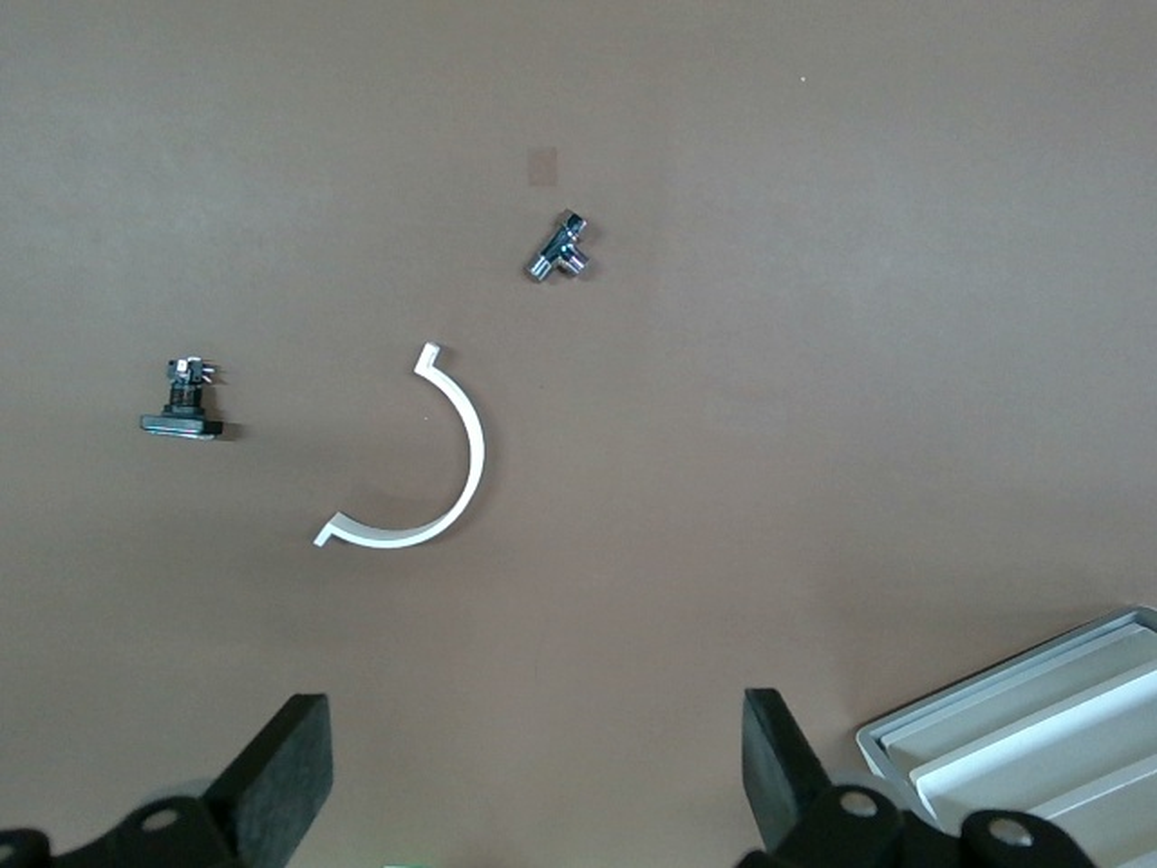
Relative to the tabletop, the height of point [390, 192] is 0 cm.
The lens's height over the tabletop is 58 cm.
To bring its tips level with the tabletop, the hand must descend 43 cm.
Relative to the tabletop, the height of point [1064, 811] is 15 cm.
